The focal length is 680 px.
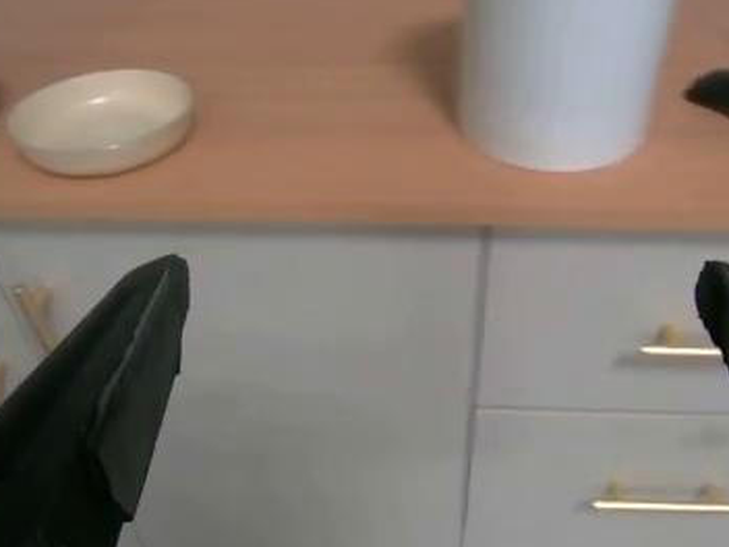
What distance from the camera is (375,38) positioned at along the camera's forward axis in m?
0.65

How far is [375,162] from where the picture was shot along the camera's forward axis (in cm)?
46.7

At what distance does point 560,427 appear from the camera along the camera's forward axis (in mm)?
597

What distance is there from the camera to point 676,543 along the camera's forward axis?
0.72m

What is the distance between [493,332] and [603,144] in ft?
0.54

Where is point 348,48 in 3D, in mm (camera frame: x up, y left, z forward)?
(206, 13, 631)

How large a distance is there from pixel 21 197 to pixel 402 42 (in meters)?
0.36

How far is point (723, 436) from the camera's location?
1.924ft

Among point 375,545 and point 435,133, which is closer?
point 435,133

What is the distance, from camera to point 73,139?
1.687ft

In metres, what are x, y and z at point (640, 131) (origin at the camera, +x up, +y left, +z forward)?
(0.097, -0.189, 0.455)

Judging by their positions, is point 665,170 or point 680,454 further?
point 680,454

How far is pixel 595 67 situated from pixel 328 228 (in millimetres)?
196

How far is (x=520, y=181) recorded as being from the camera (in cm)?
44.4

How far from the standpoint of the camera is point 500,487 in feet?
2.21

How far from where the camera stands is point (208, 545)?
0.84 meters

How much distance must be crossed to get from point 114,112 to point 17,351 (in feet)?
0.72

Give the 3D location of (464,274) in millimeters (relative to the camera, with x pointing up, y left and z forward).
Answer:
(-1, -72, 482)

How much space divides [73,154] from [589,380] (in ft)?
1.37

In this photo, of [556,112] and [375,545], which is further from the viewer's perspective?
[375,545]

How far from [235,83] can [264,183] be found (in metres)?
0.17
